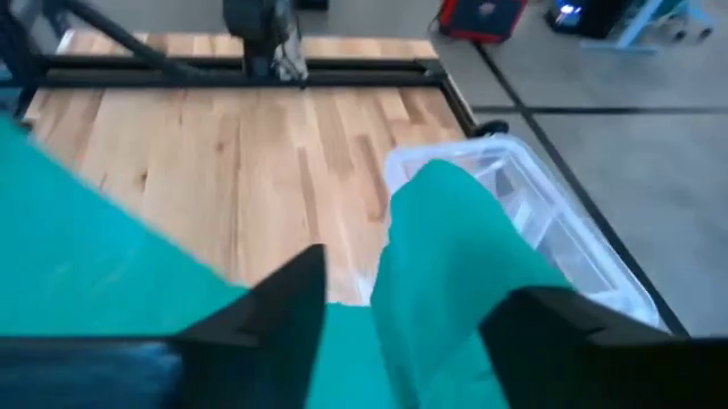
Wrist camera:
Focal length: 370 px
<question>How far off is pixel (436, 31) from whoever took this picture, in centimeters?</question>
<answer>Around 256.6 cm.</answer>
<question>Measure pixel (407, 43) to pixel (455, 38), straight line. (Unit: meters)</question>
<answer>Looks like 1.922 m.</answer>
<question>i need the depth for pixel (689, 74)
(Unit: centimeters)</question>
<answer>The depth is 274.0 cm.</answer>
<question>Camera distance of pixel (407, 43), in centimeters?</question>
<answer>The camera is 85.0 cm from pixel (407, 43).</answer>
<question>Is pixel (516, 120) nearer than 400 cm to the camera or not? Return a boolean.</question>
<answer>True</answer>
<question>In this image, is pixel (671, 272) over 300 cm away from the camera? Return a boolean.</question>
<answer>False</answer>
